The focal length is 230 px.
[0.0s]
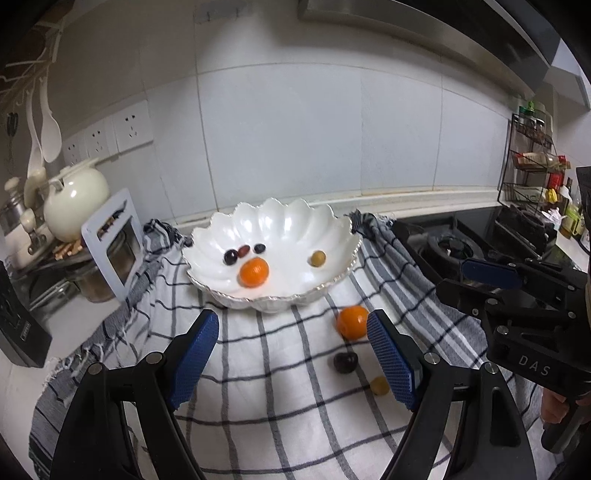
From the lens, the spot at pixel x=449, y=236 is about 37.6 cm away.
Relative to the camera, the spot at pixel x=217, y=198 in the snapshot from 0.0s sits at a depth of 47.2 cm.
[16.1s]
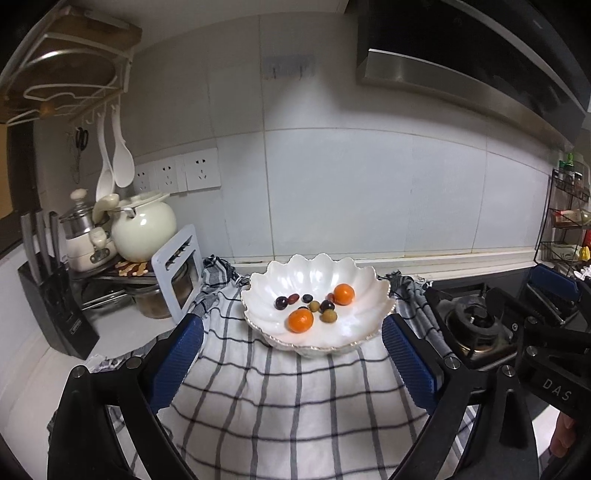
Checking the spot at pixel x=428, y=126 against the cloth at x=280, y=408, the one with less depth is the cloth at x=280, y=408.
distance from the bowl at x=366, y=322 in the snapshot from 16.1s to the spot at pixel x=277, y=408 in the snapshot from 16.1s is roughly 22.7 cm
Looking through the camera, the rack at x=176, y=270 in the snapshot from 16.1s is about 40.7 cm away.
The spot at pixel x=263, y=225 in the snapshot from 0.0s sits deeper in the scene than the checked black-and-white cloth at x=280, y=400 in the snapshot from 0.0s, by 26.5 cm.
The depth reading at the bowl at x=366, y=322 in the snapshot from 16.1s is 39.8 cm.
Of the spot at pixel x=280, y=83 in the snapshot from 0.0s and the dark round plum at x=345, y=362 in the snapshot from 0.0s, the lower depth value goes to the dark round plum at x=345, y=362 in the snapshot from 0.0s.
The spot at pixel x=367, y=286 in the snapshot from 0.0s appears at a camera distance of 34.9 cm.
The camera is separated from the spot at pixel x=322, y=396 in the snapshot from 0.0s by 20.7 cm.
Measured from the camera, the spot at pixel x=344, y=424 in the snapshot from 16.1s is 22.8 cm away.
